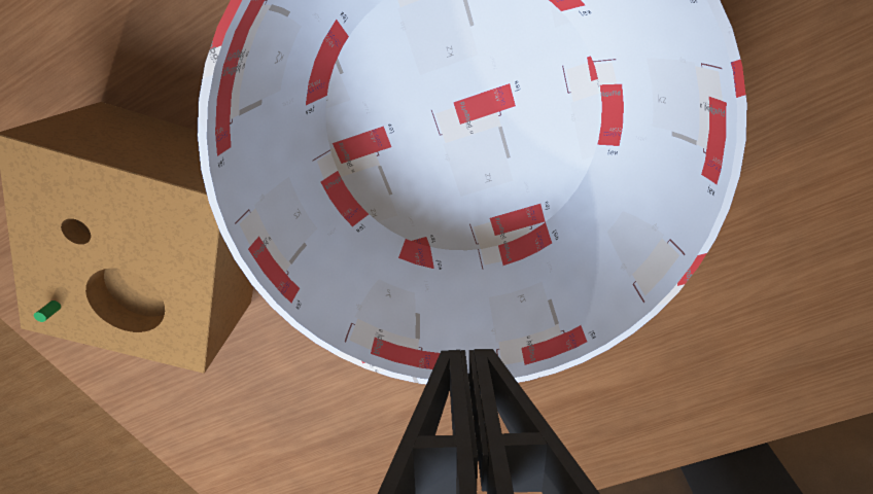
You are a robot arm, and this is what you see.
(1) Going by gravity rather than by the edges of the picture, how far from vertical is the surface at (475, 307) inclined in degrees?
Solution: approximately 16°
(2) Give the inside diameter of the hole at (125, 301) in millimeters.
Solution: approximately 44 mm
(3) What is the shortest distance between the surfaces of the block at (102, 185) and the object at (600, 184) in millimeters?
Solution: approximately 10 mm
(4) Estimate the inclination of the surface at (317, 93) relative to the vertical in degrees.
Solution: approximately 31°
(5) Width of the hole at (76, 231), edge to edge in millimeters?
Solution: approximately 15 mm
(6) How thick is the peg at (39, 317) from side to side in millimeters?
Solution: approximately 7 mm
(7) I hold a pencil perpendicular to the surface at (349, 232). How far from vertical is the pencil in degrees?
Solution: approximately 65°
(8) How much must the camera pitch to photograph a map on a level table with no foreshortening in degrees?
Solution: approximately 28°
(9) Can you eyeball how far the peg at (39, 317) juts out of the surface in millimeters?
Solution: approximately 12 mm
